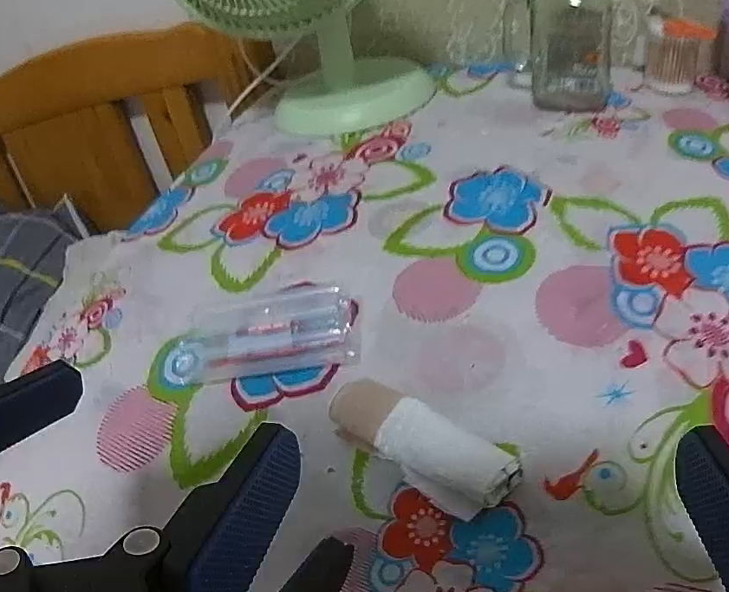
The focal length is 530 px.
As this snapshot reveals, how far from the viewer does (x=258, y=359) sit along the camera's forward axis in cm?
28.5

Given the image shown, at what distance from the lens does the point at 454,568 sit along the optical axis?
19.4 centimetres

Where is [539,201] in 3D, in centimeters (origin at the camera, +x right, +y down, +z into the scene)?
(12.1, -6.7, 35.6)

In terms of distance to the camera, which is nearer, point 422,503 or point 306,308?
point 422,503

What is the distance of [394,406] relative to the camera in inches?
9.46

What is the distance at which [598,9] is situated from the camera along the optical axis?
0.379m

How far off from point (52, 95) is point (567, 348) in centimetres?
91.4

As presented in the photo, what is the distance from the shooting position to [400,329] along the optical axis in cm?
29.6

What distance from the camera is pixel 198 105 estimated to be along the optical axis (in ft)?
2.389

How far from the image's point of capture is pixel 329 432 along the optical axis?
259 millimetres

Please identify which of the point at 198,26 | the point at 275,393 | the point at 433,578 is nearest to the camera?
the point at 433,578

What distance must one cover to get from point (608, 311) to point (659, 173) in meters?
0.161

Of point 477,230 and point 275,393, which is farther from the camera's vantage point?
point 477,230

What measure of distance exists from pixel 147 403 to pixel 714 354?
320 mm

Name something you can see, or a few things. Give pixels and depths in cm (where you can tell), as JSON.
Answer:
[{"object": "small cotton-swab jar", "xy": [673, 59], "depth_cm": 42.6}, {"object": "wooden chair", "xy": [75, 128], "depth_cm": 80.8}, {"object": "glass jar", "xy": [569, 37]}, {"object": "clear plastic pen case", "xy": [279, 341]}]

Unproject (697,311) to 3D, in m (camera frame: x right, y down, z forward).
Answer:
(0.182, 0.009, 0.254)

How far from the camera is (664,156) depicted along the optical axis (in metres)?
0.371

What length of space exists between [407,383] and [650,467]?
0.412ft
